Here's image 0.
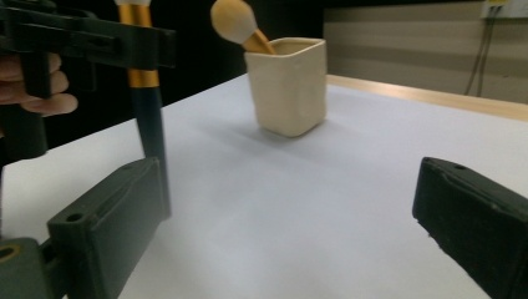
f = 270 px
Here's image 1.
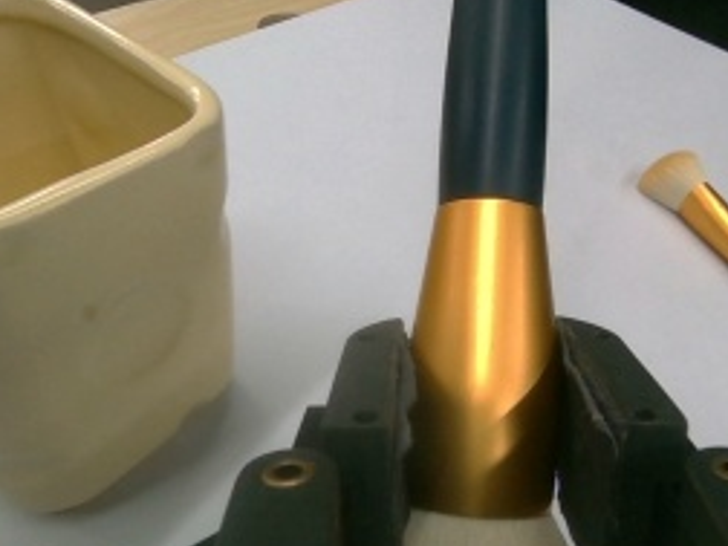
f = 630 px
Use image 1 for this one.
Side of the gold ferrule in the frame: right.
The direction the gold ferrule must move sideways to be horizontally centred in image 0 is right.
